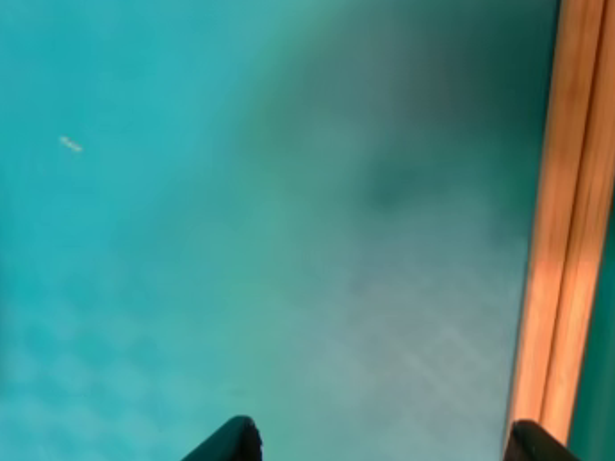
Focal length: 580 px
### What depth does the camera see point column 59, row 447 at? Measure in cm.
19.3

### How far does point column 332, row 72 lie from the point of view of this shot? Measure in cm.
12.3

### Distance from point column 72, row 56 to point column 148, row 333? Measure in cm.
7.4

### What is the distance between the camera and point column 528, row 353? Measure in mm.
130

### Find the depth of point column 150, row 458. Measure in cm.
18.3

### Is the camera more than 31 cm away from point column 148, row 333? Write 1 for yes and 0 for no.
0

